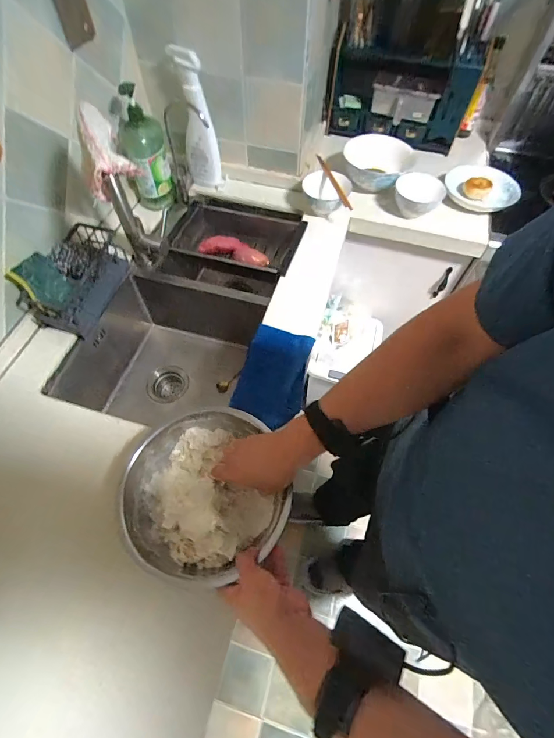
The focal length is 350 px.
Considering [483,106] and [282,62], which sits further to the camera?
[483,106]

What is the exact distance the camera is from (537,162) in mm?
1148

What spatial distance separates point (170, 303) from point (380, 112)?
0.881 m

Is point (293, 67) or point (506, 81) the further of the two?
point (506, 81)

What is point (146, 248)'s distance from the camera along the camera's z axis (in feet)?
2.789

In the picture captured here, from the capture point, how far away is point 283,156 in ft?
3.218

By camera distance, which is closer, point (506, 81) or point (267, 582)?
point (267, 582)

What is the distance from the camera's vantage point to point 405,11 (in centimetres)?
92.8

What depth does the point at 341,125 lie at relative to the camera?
1.140 m

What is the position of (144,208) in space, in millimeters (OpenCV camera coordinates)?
(-364, -441, 973)

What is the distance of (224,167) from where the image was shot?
1.028 metres

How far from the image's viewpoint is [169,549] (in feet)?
1.758

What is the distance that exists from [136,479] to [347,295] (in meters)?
0.903

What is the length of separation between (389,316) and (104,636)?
1233 mm

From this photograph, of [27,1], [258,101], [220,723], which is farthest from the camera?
[220,723]

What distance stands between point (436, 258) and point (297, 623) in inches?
38.13

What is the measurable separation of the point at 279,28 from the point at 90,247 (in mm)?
668

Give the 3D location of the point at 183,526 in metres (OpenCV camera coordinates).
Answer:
(-0.138, 0.231, 0.519)

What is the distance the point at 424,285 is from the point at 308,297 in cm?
37.5

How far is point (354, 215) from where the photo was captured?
3.109ft

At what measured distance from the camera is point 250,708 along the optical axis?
1070 millimetres

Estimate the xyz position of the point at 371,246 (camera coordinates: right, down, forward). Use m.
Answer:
(0.277, -0.360, 1.035)

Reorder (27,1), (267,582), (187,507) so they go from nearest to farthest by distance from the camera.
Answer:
(267,582)
(187,507)
(27,1)
